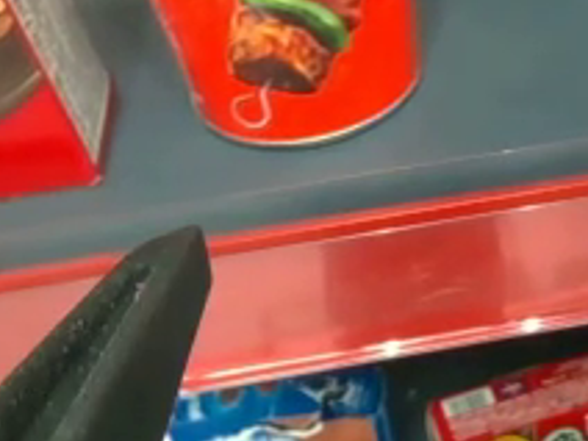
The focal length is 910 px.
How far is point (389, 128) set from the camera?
0.241 m

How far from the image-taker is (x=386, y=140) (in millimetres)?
238

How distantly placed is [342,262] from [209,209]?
1.40 inches

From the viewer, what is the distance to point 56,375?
0.103 meters

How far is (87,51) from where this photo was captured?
0.262 metres

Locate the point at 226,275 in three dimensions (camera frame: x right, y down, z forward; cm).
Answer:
(-1.5, 1.4, 22.8)

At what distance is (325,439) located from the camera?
509 mm

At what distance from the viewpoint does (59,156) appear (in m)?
0.241

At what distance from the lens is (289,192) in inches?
9.11

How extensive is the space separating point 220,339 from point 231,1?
82 millimetres

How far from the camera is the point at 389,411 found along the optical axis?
1.835ft

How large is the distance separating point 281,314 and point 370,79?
6.3 centimetres

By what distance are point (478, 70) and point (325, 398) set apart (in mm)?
277

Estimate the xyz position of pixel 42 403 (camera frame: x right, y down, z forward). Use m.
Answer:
(-0.025, 0.019, 0.100)

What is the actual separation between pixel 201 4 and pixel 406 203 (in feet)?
0.216

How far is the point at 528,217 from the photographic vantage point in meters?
0.216

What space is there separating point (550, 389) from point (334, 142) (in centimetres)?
31.1

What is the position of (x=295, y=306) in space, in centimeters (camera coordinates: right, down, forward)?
(0.1, 2.2, 23.1)
